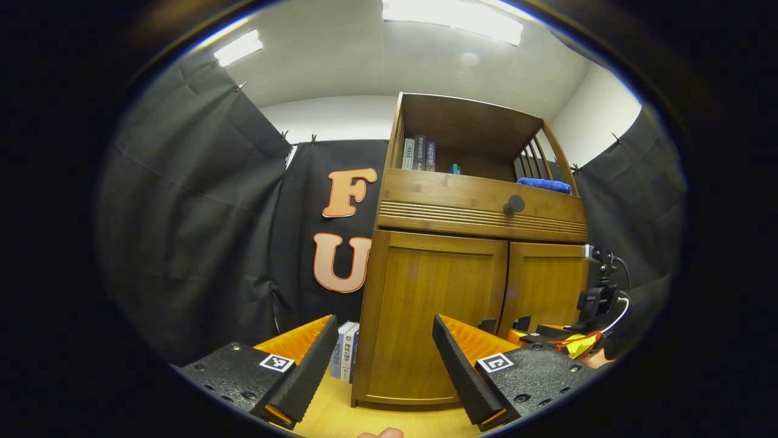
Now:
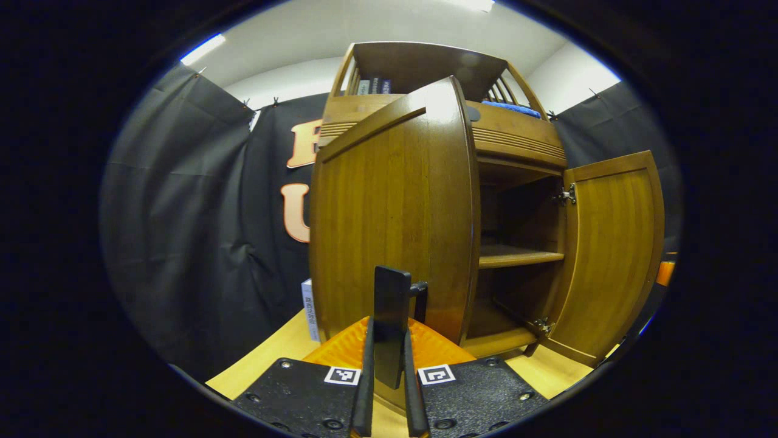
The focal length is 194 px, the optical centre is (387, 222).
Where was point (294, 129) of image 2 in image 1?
[331, 175]
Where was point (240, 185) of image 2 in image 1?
[272, 222]
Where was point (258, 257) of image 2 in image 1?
[280, 293]
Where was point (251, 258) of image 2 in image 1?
[274, 294]
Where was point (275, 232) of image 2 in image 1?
[301, 275]
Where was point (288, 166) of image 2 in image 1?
[323, 215]
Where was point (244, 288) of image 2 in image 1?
[262, 322]
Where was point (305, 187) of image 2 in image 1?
[339, 239]
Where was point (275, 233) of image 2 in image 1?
[301, 275]
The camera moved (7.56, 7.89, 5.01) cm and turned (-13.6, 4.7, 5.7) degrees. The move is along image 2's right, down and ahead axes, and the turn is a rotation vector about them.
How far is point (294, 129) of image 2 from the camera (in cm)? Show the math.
In image 1: (331, 175)
Lens distortion: too large to triangulate
Estimated depth ≈ 88.1 cm
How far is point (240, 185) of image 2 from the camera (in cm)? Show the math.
In image 1: (272, 222)
Lens distortion: too large to triangulate
Estimated depth ≈ 80.1 cm
